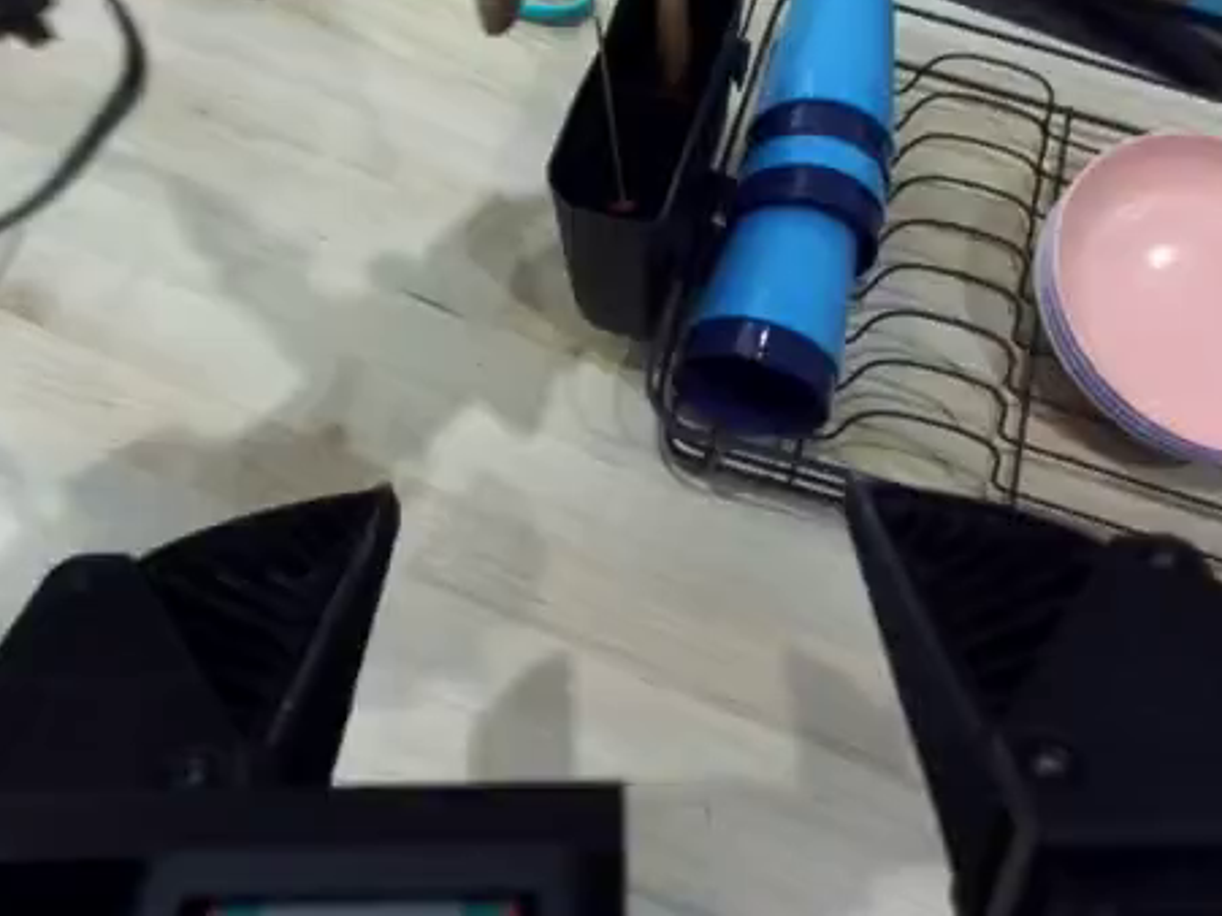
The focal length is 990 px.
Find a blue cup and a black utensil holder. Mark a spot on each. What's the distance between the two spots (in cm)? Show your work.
Blue cup: at (762, 348), depth ~ 42.4 cm
Black utensil holder: at (629, 226), depth ~ 39.0 cm
Gap across the image ~ 7.4 cm
Depth gap = 42.4 - 39.0 = 3.4 cm
Straight-line distance = sqrt(gap across the image**2 + depth gap**2) = sqrt(7.4**2 + 3.4**2) = 8.1 cm
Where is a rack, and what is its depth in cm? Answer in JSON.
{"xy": [965, 418], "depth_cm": 52.2}
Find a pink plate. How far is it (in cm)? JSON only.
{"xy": [1220, 288], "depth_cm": 51.9}
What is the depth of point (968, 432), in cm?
51.7
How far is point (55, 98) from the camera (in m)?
0.55
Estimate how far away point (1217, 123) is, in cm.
58.7
